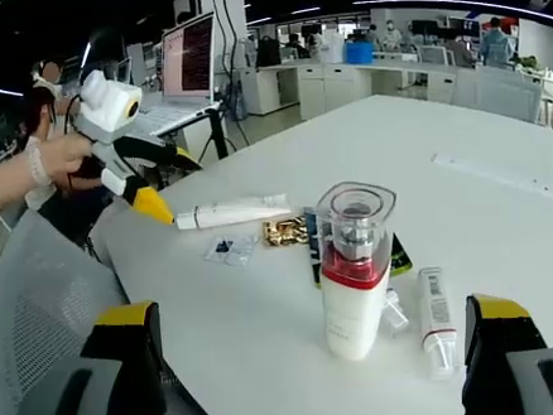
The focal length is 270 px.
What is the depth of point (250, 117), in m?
3.737
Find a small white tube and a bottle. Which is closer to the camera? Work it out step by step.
Small white tube: pixel (434, 307), depth: about 20.9 cm
Bottle: pixel (354, 211), depth: about 13.5 cm
Compare the depths: 13.5 < 20.9
Closer to the camera: bottle
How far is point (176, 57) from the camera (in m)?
0.642
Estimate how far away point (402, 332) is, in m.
0.220
